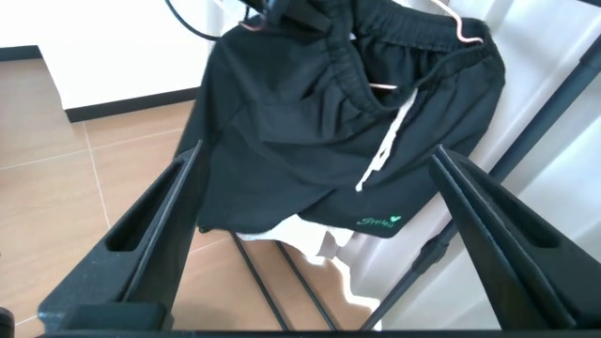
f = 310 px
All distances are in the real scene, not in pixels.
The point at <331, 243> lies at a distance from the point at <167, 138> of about 1.19 m.
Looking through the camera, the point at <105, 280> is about 0.08 m away.
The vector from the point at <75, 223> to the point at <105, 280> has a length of 1.53 m.
